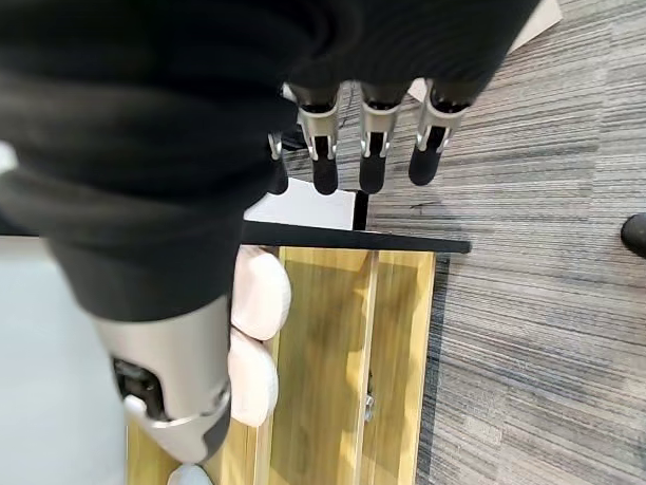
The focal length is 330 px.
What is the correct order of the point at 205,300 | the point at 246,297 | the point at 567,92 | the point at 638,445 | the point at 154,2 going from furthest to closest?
the point at 567,92, the point at 638,445, the point at 246,297, the point at 205,300, the point at 154,2

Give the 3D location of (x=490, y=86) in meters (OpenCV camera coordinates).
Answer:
(0.324, -0.303, 0.667)

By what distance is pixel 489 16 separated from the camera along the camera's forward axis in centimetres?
6.0

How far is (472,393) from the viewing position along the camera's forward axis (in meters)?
0.666

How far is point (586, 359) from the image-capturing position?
54.3cm

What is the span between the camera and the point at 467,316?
681mm

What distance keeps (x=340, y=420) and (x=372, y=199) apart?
532 mm

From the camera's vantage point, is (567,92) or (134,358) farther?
(567,92)

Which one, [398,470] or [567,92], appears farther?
[398,470]

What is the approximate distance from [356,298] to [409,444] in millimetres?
362

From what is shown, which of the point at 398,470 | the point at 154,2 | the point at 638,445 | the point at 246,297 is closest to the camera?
the point at 154,2

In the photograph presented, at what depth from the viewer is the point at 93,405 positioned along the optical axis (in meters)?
0.458

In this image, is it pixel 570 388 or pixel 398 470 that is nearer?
pixel 570 388

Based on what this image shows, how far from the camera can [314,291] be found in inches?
22.50

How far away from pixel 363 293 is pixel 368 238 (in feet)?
0.319

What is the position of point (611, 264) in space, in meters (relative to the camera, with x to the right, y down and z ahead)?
(0.449, 0.035, 0.528)

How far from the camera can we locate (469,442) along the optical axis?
66.4 cm

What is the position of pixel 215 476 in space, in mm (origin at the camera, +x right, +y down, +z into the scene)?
(-147, 320, 437)

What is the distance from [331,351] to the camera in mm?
542

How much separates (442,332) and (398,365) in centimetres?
12.6

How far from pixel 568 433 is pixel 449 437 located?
0.727 ft

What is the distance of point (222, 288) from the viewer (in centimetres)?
6.1

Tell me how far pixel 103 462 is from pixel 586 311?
0.788m
